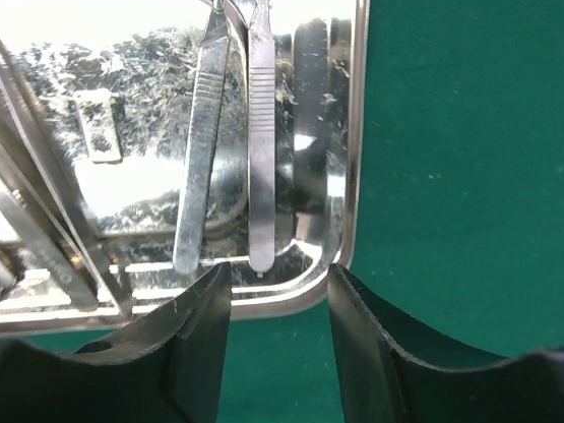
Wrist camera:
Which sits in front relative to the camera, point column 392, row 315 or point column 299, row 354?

Closer: point column 392, row 315

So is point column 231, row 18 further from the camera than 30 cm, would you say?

nope

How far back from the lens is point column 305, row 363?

The camera is 19.9 cm from point column 305, row 363.

